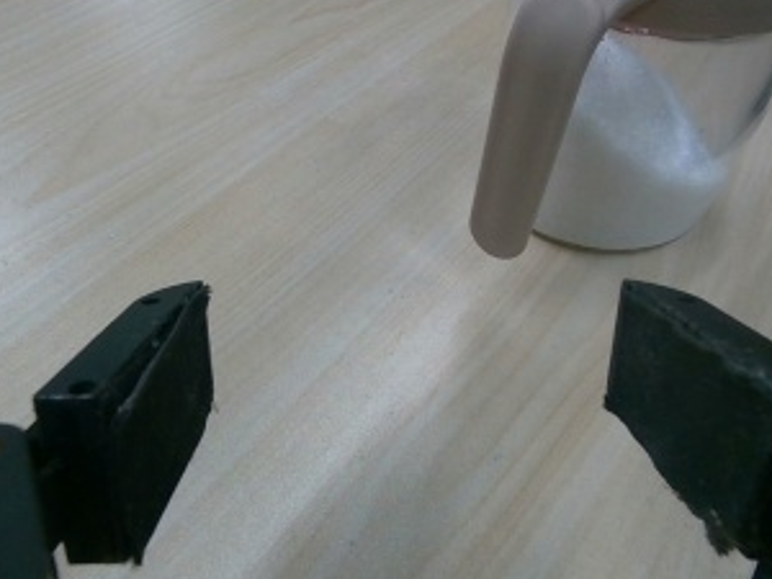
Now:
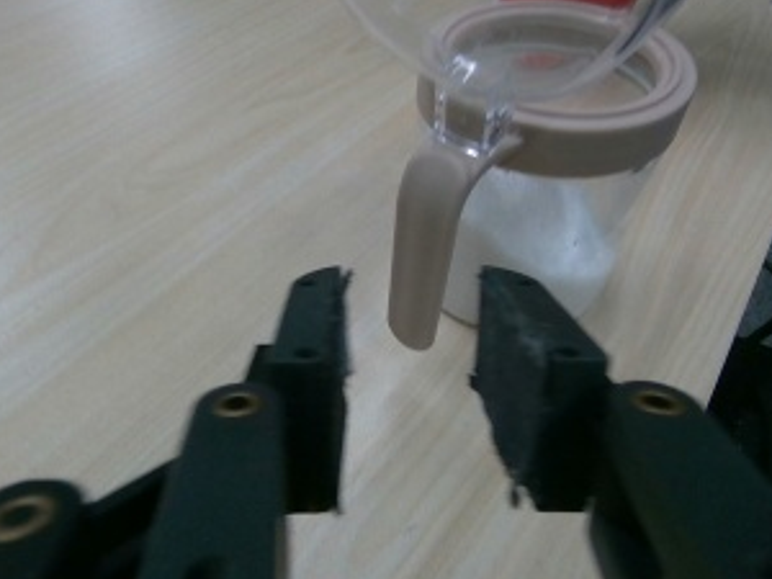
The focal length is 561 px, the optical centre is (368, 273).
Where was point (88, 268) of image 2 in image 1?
[125, 177]
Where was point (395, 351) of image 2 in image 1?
[470, 267]
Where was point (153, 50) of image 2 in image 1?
out of view
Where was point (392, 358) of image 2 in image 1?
[466, 275]
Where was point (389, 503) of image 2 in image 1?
[471, 429]
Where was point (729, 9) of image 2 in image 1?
out of view
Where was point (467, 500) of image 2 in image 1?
[561, 429]
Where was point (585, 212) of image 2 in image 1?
[718, 91]
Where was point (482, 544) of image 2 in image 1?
[581, 477]
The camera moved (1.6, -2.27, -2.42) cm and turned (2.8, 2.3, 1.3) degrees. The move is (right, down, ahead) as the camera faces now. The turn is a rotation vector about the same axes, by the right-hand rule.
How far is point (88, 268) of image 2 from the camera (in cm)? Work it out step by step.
In image 1: (125, 177)
Lens distortion: small
Without the rotation = (125, 177) rotated by (-2.8, -2.3, -1.3) degrees = (98, 209)
Parallax in y = 209 - 268 = -59 px
Pixels from centre = 209 - 273 = -64 px
Depth = (focal length × move down - pixels from centre × move ahead) / parallax = (561 × (-2.27) - (-64) × (-2.42)) / (-59) = (-1273.47 - 154.88) / (-59) = -1428.35 / (-59) = 24.2 cm
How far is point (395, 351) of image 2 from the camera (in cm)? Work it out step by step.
In image 1: (470, 267)
Lens distortion: small
Without the rotation = (470, 267) rotated by (-2.8, -2.3, -1.3) degrees = (447, 292)
Parallax in y = 292 - 351 = -59 px
Pixels from centre = 292 - 273 = 19 px
Depth = (focal length × move down - pixels from centre × move ahead) / parallax = (561 × (-2.27) - 19 × (-2.42)) / (-59) = (-1273.47 - (-45.98)) / (-59) = -1227.49 / (-59) = 20.8 cm
